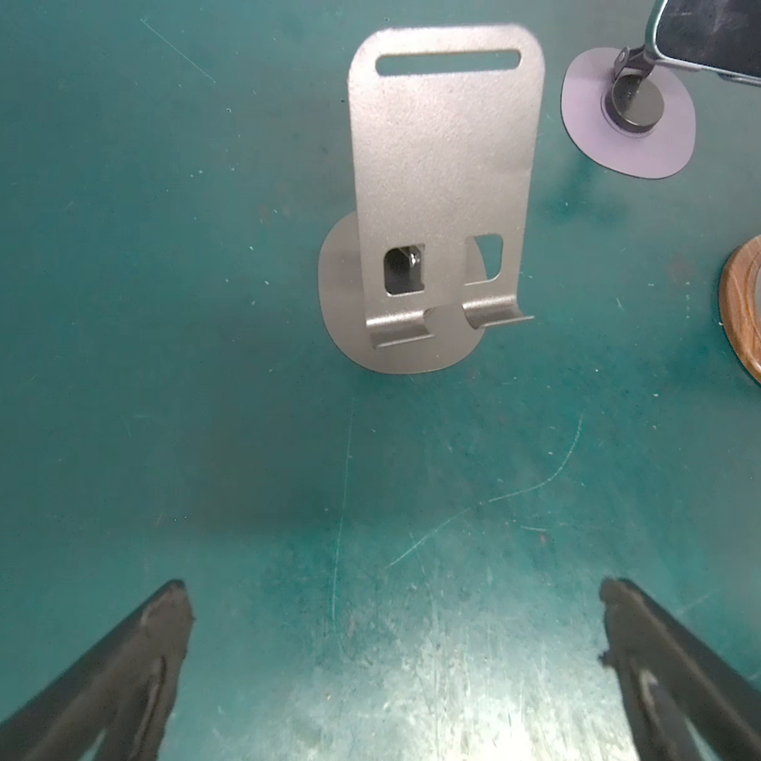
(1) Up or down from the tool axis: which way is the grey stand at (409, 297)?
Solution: up
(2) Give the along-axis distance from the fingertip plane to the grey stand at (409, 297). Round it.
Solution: 8 cm
